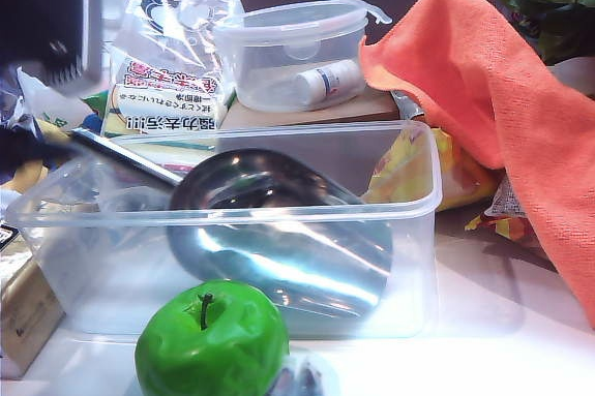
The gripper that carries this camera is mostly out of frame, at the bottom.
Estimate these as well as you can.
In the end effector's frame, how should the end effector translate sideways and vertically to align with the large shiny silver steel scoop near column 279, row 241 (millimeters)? It's 29 mm to the left and 92 mm down in the gripper's frame.
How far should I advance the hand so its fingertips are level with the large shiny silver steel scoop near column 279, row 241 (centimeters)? 16.6 cm from the fingertips.
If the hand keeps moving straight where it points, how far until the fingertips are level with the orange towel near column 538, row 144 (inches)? Approx. 8.7 in.
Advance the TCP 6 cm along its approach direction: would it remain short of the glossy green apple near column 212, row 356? yes
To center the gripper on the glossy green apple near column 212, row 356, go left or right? From what I can see, left.
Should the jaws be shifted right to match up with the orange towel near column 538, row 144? yes
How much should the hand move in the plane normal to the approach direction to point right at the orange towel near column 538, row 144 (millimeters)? The in-plane displacement from the gripper axis to the orange towel near column 538, row 144 amounts to 136 mm to the right and 51 mm down.
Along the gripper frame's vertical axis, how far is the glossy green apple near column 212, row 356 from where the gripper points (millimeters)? In the gripper frame, the vertical correction needed to align with the glossy green apple near column 212, row 356 is 104 mm down.
